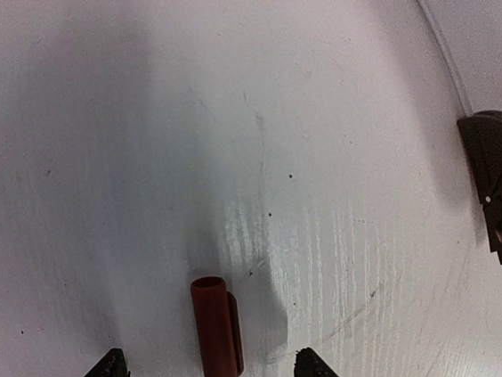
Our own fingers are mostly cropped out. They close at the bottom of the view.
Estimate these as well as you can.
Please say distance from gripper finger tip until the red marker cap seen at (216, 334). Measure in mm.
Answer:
approx. 11mm
